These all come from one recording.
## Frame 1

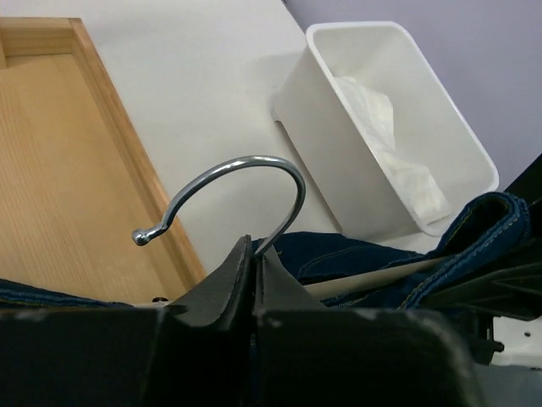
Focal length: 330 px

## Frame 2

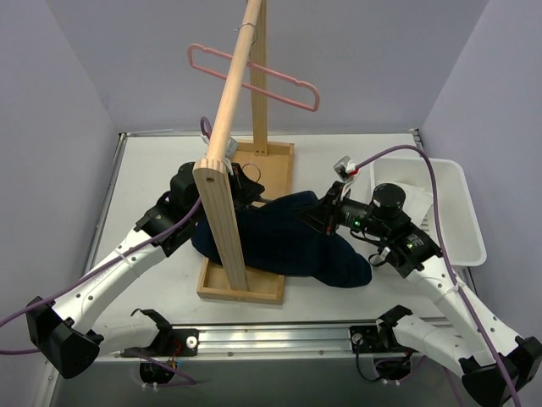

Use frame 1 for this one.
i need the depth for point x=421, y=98 24.8 in.
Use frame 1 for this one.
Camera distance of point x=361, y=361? 1.2 in.
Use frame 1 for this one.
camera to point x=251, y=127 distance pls 22.8 in.
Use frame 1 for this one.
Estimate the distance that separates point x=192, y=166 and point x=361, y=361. 19.3 in.
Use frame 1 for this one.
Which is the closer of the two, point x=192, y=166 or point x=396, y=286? Point x=396, y=286.
